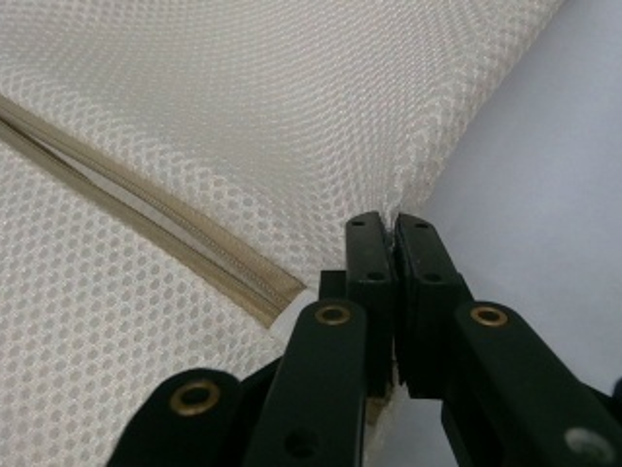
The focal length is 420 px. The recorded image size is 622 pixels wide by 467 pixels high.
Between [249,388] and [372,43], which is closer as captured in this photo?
[249,388]

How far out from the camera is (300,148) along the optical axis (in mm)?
159

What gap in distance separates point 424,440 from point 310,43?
160 millimetres

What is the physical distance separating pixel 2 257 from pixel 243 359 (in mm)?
88

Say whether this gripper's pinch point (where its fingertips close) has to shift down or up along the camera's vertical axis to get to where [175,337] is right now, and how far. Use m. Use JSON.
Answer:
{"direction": "down", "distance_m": 0.020}

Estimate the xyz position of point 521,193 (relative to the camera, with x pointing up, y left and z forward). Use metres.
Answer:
(0.014, -0.076, 0.146)

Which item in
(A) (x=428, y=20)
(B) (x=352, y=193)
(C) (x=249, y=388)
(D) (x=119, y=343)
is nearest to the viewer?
(C) (x=249, y=388)

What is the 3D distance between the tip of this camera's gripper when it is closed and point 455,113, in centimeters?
4.9

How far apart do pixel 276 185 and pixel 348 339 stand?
0.267 feet

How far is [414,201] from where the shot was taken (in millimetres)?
116

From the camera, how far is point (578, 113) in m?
0.16

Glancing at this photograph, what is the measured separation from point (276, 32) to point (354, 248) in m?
0.14

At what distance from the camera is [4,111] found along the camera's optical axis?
179 mm

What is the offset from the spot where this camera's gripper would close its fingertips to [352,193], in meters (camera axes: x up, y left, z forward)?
(0.019, 0.006, 0.023)

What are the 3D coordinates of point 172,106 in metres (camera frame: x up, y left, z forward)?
(0.051, 0.055, 0.175)

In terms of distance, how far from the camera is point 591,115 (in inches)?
6.17

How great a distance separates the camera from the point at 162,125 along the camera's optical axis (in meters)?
0.16

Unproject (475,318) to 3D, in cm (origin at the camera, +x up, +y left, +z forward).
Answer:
(-1.4, -2.7, 6.7)

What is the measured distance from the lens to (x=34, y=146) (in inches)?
6.70

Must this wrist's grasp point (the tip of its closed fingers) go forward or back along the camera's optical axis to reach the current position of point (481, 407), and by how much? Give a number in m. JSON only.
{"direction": "back", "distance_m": 0.051}

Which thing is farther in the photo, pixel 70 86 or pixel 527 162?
pixel 70 86

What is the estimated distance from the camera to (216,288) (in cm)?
11.7

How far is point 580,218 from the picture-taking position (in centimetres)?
13.9

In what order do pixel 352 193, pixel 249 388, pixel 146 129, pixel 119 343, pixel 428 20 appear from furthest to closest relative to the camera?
1. pixel 428 20
2. pixel 146 129
3. pixel 352 193
4. pixel 119 343
5. pixel 249 388

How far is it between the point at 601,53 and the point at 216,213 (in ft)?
0.57

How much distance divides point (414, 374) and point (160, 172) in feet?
0.34

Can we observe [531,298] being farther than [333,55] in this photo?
No
